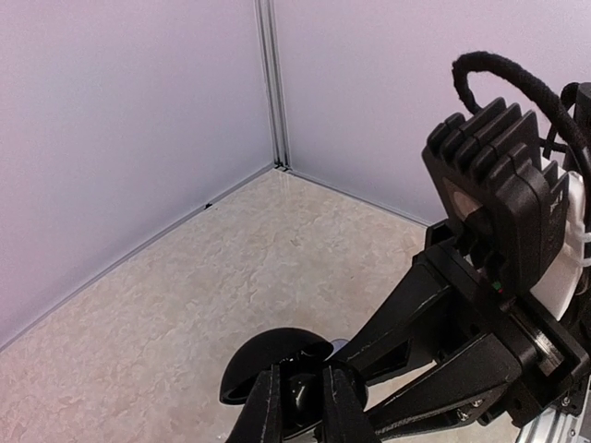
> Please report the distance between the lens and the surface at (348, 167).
~75.2 centimetres.
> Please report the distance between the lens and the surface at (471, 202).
~7.2 centimetres.
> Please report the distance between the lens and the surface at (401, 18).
~47.7 centimetres.
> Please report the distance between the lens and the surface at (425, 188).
~63.5 centimetres.
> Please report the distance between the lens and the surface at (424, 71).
~50.7 centimetres.
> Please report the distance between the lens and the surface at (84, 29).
~39.8 centimetres.
